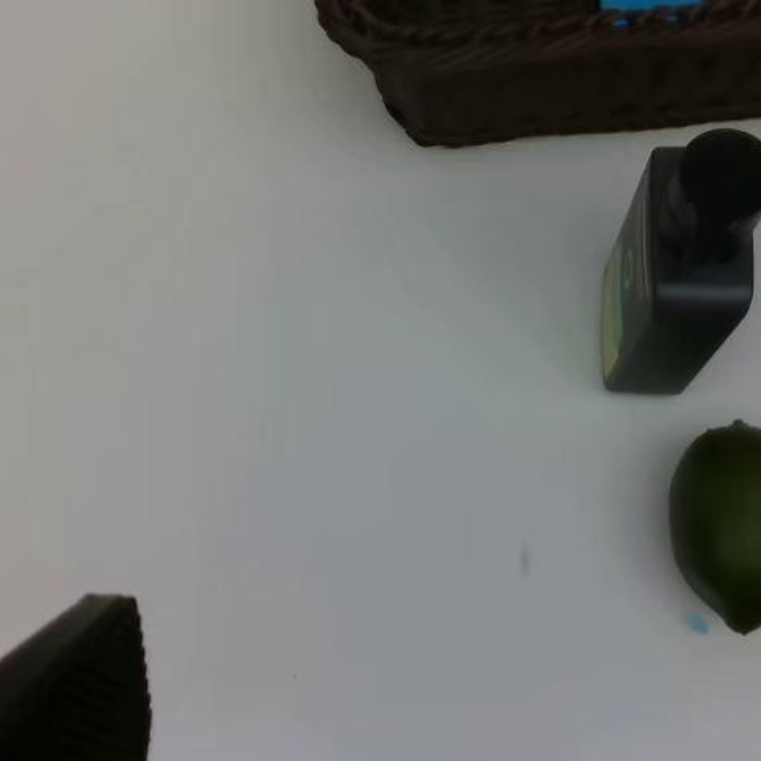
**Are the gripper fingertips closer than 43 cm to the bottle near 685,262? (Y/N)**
Y.

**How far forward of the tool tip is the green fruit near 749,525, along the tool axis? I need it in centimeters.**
21.0

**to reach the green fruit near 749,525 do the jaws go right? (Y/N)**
Y.

